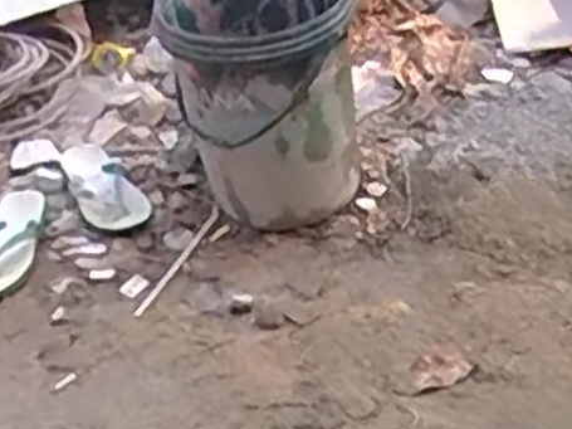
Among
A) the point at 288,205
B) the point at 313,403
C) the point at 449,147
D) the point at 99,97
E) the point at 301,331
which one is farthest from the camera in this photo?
the point at 99,97

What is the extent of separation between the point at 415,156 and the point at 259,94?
43.8 cm

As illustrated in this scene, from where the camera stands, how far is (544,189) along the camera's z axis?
1675mm

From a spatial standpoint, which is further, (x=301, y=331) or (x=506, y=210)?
(x=506, y=210)

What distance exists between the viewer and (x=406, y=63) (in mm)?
2005

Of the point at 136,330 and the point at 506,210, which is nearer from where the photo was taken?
the point at 136,330

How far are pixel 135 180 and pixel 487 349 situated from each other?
0.74 meters

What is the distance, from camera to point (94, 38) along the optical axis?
2.20 m

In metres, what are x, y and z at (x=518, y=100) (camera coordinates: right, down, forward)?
(0.472, -0.233, 1.914)

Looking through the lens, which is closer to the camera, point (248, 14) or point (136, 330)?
point (136, 330)

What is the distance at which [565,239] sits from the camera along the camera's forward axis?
1.57m

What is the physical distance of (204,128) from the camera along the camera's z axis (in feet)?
5.03

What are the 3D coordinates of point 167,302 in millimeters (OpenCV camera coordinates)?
(-180, 136, 1513)

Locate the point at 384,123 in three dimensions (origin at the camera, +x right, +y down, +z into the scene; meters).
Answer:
(0.198, -0.182, 1.926)

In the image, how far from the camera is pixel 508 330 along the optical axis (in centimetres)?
138.7

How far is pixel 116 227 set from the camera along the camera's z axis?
5.413 ft

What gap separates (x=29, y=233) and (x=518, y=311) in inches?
32.10

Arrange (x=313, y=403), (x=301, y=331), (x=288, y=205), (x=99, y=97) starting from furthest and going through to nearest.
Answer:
(x=99, y=97), (x=288, y=205), (x=301, y=331), (x=313, y=403)

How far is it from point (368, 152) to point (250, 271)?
377 mm

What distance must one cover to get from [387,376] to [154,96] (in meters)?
0.93

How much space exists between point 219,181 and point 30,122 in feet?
1.76

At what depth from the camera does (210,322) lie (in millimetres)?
1482

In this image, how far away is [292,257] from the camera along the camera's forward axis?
1594mm
